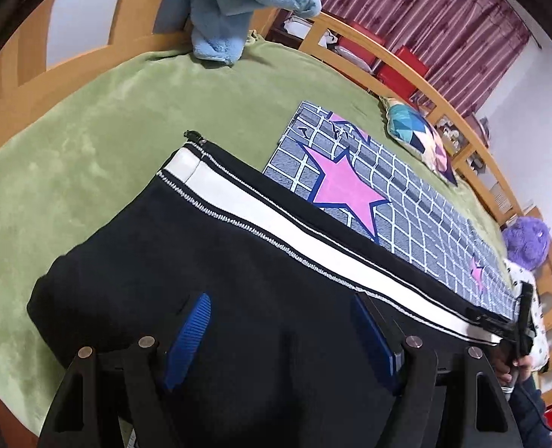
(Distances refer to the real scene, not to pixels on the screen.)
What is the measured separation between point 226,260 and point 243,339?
6.0cm

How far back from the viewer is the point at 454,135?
4.785 ft

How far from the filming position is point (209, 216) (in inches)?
7.12

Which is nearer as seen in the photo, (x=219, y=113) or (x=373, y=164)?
(x=219, y=113)

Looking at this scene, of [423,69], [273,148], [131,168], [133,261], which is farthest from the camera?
[423,69]

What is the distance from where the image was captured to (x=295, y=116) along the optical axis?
16.08 inches

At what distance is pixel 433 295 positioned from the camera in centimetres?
26.2

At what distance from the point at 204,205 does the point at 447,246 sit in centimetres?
48.5

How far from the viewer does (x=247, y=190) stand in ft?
0.673

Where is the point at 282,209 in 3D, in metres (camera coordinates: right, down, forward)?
(0.006, -0.013, 0.215)

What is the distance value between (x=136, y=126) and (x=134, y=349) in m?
0.257

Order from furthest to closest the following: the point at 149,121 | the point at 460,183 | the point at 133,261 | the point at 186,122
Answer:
the point at 460,183 → the point at 186,122 → the point at 149,121 → the point at 133,261

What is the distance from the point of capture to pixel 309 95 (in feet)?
1.740

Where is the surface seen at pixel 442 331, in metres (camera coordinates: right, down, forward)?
(0.230, 0.146, 0.234)

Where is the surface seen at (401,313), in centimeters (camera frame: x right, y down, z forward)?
(14.1, 9.9, 22.0)

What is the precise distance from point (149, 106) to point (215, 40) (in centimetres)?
28.1

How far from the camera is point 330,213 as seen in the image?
283 mm

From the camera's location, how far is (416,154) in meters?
0.646

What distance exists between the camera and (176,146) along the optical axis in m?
0.236

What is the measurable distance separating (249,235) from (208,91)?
293mm

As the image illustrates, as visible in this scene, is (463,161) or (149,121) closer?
(149,121)

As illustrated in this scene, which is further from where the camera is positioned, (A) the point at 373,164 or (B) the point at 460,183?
(B) the point at 460,183

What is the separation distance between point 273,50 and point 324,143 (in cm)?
61.2
